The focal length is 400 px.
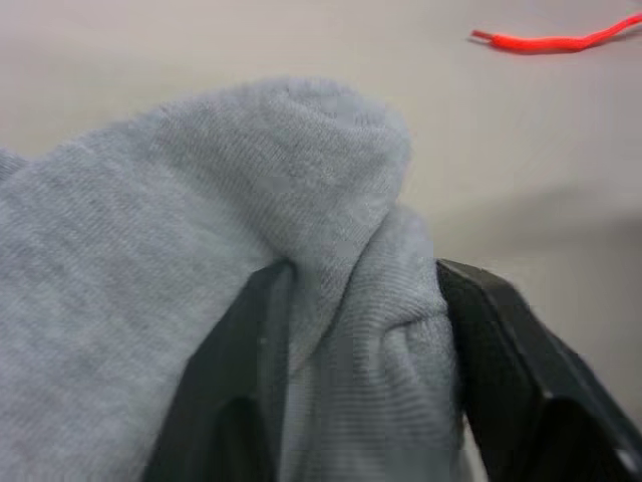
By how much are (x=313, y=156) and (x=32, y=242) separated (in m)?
0.062

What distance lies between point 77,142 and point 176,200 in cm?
2.4

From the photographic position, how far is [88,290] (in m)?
0.079

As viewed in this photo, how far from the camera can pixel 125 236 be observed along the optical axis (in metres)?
0.085

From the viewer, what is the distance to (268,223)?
0.092 m

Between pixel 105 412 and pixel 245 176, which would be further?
pixel 245 176

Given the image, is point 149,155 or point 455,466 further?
point 149,155

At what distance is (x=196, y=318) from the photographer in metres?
0.082

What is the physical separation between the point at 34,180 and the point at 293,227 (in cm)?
5.6

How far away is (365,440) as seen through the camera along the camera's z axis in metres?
0.069

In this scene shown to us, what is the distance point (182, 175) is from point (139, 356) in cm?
4.3

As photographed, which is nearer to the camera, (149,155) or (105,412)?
(105,412)

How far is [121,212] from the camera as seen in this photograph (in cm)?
8.7

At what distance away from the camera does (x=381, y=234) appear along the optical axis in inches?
3.50

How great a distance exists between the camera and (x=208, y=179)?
94 mm

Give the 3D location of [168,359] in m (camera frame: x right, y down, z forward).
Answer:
(-0.029, 0.023, 0.075)

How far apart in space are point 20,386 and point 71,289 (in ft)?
0.062

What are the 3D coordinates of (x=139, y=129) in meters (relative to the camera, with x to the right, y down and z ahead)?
(-0.042, -0.026, 0.091)

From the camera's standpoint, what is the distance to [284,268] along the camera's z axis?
85mm

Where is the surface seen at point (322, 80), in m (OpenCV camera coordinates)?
(0.000, -0.038, 0.094)
